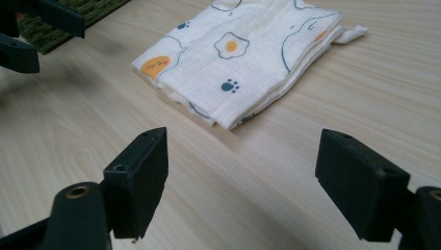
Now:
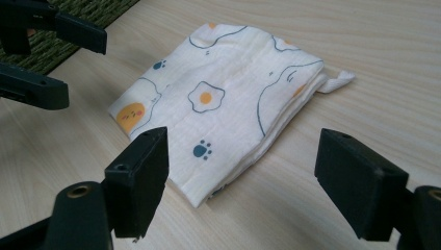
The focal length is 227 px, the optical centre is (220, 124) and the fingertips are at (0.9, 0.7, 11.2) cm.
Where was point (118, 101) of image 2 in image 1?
[141, 56]
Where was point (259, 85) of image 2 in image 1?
[281, 36]
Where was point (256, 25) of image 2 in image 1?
out of view
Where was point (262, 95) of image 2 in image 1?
[285, 41]
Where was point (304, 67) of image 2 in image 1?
[324, 18]
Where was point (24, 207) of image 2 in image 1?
[45, 148]
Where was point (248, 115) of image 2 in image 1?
[272, 58]
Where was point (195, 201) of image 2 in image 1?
[225, 123]
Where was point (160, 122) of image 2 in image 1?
[187, 65]
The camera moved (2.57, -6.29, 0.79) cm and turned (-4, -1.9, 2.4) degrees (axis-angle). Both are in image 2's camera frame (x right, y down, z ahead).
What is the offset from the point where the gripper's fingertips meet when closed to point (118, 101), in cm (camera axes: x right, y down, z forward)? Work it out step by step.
Same point in image 1: (141, 56)
Lens distortion: small
Corrected for the turn = (141, 56) rotated by (4, 1.9, -2.4) degrees = (144, 43)
Parallax in y = 43 - 101 = -58 px
Pixels from centre = 43 - 124 = -81 px
Depth = (focal length * move down - pixels from centre * move ahead) / parallax = (227 * (-6.29) - (-81) * 0.79) / (-58) = (-1427.83 - (-63.99)) / (-58) = -1363.84 / (-58) = 23.5 cm
Right of the camera = (x - centre x) * depth / focal length = (118 - 220) * 23.5 / 227 = -10.6 cm
Down from the camera = (y - centre y) * depth / focal length = (101 - 124) * 23.5 / 227 = -2.4 cm
Offset = (right, down, depth) - fingertips = (-10.6, -2.4, 23.5) - (0.9, 0.7, 11.2) = (-11.5, -3.1, 12.3) cm
Would closing now pinch that exact spot? no
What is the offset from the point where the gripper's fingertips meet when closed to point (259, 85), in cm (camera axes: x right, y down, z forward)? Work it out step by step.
Same point in image 1: (281, 36)
Lens distortion: small
Corrected for the turn = (281, 36) rotated by (4, 1.9, -2.4) degrees = (287, 14)
Parallax in y = 14 - 85 = -71 px
Pixels from centre = 14 - 124 = -110 px
Depth = (focal length * move down - pixels from centre * move ahead) / parallax = (227 * (-6.29) - (-110) * 0.79) / (-71) = (-1427.83 - (-86.9)) / (-71) = -1340.93 / (-71) = 18.9 cm
Right of the camera = (x - centre x) * depth / focal length = (259 - 220) * 18.9 / 227 = 3.2 cm
Down from the camera = (y - centre y) * depth / focal length = (85 - 124) * 18.9 / 227 = -3.2 cm
Offset = (right, down, depth) - fingertips = (3.2, -3.2, 18.9) - (0.9, 0.7, 11.2) = (2.3, -3.9, 7.7) cm
Would closing now pinch that exact spot? no
